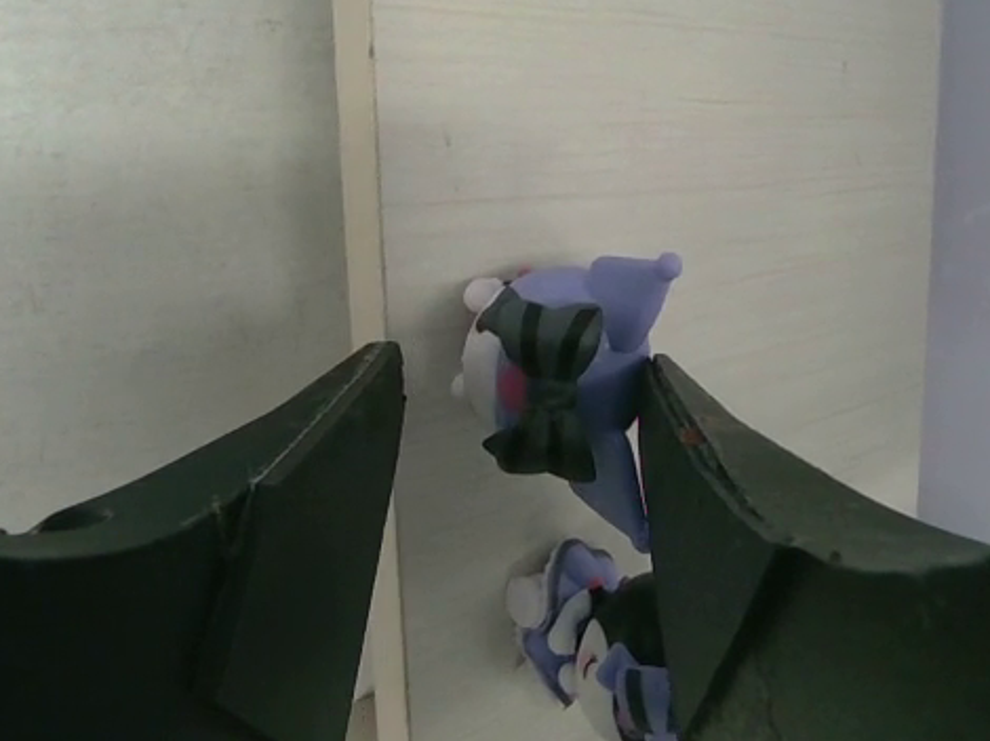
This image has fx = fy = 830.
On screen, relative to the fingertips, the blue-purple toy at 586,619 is lower.
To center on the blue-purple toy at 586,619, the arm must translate right.
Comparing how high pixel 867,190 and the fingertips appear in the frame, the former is higher.
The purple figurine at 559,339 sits 0.02m from the gripper's fingertips.
